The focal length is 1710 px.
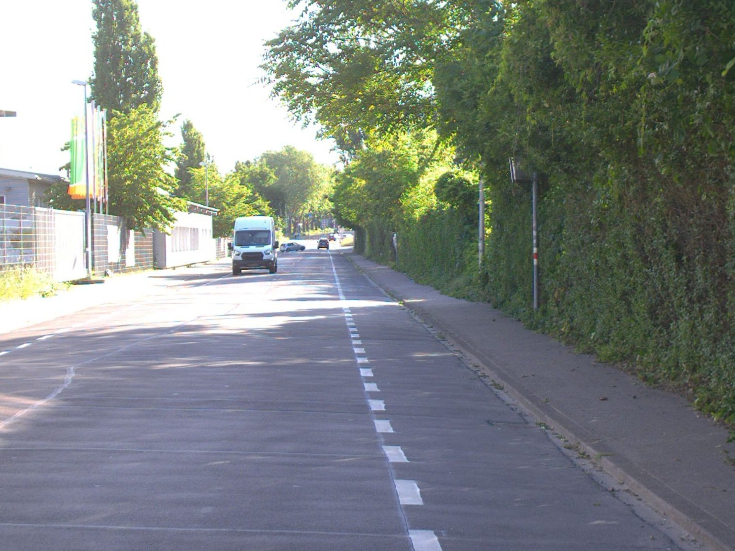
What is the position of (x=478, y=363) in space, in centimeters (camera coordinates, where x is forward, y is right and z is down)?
(2038, 132, 104)

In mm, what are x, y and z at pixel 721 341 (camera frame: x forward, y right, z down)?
(16302, 3358, 621)

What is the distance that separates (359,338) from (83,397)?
9.54 metres

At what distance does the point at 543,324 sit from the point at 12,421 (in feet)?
46.7

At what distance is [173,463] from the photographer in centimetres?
1105

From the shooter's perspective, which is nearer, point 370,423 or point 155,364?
point 370,423

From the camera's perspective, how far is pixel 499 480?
10738mm

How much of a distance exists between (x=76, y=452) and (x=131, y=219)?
59780mm

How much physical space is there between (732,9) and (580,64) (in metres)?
5.22

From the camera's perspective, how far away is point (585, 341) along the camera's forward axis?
2259cm

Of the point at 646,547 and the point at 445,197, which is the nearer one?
the point at 646,547

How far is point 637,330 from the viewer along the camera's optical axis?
2059 centimetres

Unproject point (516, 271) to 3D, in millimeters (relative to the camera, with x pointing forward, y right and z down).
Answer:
(36296, 3157, -94)

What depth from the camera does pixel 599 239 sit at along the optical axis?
23.2 m

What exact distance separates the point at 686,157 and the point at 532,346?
622 centimetres

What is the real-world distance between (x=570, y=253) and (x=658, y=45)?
16.1 metres

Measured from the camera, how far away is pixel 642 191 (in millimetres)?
19563

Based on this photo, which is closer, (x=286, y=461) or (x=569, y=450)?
(x=286, y=461)

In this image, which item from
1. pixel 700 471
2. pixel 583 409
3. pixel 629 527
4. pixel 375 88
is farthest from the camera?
pixel 375 88

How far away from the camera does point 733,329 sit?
1599cm

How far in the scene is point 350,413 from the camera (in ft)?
47.2

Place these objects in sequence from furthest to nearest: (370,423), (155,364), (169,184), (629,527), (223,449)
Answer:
(169,184), (155,364), (370,423), (223,449), (629,527)

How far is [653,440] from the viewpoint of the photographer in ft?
41.4
